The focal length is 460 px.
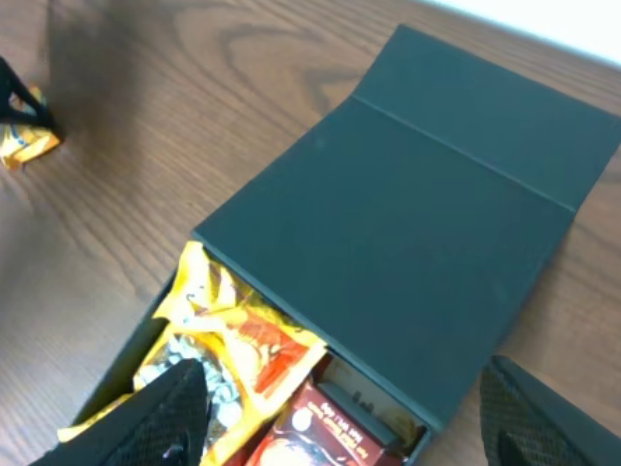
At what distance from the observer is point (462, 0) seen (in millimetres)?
373

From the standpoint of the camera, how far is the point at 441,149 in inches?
13.68

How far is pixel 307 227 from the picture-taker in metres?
0.313

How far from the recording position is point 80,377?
0.423 metres

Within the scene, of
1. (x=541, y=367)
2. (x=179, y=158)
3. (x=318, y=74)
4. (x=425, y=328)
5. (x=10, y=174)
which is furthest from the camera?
(x=10, y=174)

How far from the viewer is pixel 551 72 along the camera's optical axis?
33.7 cm

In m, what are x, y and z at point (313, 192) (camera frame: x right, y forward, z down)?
(0.003, 0.330, -0.029)

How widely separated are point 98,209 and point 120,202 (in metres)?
0.027

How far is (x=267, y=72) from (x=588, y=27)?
0.267 metres

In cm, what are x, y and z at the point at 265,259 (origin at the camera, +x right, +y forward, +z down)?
(-2.9, 30.2, 1.7)

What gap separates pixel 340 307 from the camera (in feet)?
0.918

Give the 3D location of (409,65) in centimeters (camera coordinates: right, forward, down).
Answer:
(8.4, 37.7, -14.2)

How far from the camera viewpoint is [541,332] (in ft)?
0.996

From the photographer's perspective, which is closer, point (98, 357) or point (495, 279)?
point (495, 279)

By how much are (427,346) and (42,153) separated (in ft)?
1.487

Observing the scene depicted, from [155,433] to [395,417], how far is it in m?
0.251

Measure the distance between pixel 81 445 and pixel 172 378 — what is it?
0.069 ft

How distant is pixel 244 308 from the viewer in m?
0.301

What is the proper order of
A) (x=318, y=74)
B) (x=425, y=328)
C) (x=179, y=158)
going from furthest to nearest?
(x=179, y=158), (x=318, y=74), (x=425, y=328)

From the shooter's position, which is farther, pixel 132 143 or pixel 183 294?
pixel 132 143

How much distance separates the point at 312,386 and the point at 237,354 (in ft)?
0.184

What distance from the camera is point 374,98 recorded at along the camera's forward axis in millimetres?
380

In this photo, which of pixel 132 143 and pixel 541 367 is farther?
pixel 132 143
